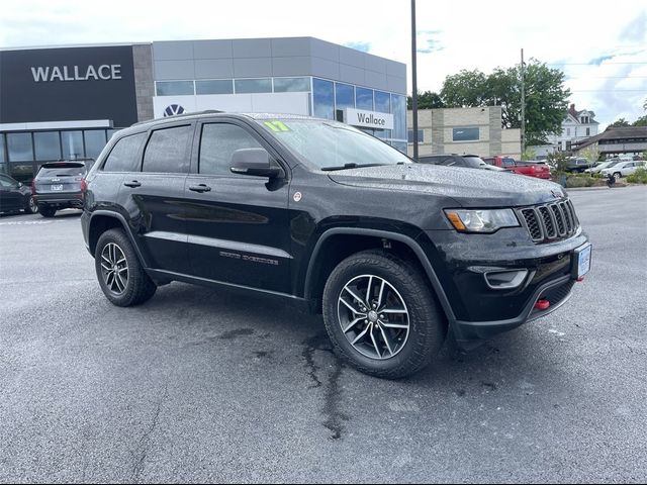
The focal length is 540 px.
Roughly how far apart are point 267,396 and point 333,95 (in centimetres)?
2518

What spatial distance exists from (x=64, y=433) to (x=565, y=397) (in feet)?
9.36

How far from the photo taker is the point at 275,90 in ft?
84.2

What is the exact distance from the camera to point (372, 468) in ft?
8.34

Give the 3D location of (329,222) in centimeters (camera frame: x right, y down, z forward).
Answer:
(4, -13, 356)

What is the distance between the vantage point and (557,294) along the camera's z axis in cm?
343

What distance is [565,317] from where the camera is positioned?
4.78 meters

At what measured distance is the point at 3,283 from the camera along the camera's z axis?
677 centimetres

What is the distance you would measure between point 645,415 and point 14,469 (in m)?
3.27

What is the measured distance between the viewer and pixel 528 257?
308cm

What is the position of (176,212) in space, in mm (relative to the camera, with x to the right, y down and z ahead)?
(-1247, -253, 4598)

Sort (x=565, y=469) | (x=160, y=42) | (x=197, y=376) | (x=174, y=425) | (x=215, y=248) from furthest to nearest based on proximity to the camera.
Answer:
(x=160, y=42) > (x=215, y=248) > (x=197, y=376) > (x=174, y=425) > (x=565, y=469)

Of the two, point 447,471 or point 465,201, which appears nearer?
point 447,471

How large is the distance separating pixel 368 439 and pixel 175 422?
1.08 metres

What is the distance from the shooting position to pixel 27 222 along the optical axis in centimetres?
1475

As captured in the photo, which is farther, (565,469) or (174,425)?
(174,425)

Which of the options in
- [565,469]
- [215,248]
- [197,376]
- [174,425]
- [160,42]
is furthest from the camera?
[160,42]

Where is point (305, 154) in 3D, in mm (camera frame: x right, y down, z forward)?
(-131, -654, 4008)

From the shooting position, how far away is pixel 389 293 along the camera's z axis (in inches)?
136

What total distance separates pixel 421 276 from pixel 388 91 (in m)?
29.5

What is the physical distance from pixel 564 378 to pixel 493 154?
49.3 meters

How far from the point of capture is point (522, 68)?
5362 cm

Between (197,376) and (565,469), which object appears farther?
(197,376)
